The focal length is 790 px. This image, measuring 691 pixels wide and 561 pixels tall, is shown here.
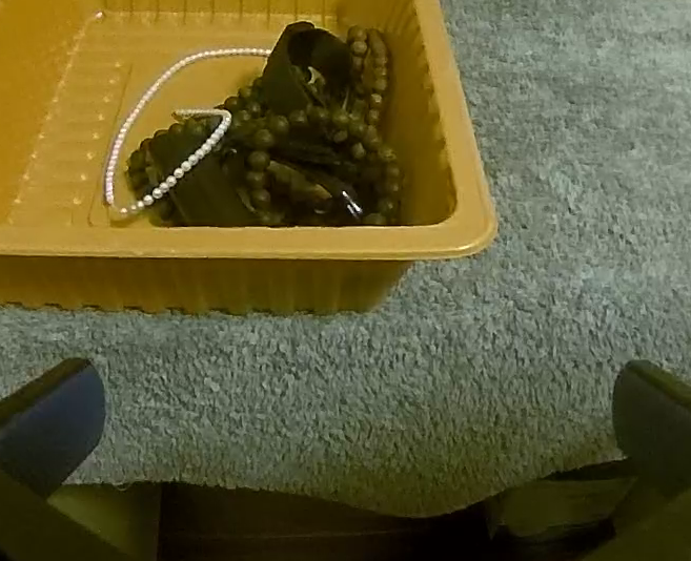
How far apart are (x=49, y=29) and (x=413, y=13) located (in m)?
0.187

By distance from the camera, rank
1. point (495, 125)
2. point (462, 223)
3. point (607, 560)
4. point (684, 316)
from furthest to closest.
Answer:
1. point (495, 125)
2. point (684, 316)
3. point (462, 223)
4. point (607, 560)

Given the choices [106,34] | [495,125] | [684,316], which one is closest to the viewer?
[684,316]

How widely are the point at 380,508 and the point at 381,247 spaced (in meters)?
0.138

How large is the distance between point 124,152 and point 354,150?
12.1 centimetres

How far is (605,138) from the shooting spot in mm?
369

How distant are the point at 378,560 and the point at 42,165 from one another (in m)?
0.689

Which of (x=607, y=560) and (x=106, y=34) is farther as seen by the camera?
(x=106, y=34)

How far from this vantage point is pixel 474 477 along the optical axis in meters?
0.308

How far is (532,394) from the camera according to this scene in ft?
0.960

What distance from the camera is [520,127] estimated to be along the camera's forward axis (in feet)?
1.217

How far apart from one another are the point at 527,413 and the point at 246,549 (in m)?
0.681

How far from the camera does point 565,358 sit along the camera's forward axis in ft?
0.953

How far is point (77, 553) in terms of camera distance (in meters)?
0.068

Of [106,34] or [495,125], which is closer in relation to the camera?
[495,125]

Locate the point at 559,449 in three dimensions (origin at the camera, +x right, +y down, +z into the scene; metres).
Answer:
(0.085, 0.069, 0.304)

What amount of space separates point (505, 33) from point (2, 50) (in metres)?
0.274

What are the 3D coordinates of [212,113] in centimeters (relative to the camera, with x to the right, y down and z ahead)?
(-6.0, -7.4, 34.4)

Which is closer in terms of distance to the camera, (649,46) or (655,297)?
(655,297)

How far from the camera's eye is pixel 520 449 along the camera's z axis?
30.2 cm

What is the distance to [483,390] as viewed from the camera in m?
0.292

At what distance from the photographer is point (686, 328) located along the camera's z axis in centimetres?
29.6

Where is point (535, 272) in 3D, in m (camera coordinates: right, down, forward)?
(0.076, -0.002, 0.309)
